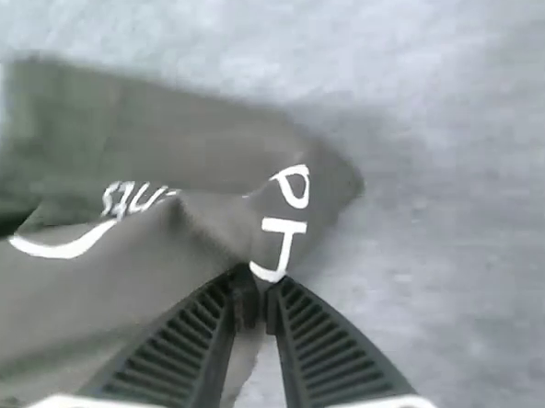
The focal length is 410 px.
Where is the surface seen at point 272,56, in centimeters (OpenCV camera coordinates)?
(0.0, -7.5, 21.2)

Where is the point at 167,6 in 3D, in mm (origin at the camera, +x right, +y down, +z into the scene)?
(-53, -100, 214)

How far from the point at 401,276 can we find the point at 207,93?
136mm

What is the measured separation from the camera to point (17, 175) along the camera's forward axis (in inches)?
8.19

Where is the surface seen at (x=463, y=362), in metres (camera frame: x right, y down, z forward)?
(0.098, 0.082, 0.209)

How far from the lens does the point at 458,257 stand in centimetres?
20.9

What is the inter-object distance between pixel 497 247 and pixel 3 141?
252 millimetres

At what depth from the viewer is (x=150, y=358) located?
9.0cm

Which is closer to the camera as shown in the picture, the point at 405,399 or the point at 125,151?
the point at 405,399

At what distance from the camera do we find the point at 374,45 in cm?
20.9

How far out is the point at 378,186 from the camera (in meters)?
0.21

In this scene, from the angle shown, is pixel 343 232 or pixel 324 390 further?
pixel 343 232

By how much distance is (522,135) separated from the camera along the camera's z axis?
0.676 ft

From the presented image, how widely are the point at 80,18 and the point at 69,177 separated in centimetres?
8.2

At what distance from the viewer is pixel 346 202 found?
210 millimetres

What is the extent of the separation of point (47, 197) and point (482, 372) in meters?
0.23

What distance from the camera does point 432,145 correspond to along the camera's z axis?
209 millimetres

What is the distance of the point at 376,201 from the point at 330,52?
7.9cm

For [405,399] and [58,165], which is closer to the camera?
[405,399]

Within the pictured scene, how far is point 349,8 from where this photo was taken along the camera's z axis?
0.21 metres

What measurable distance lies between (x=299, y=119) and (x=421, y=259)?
0.10 m
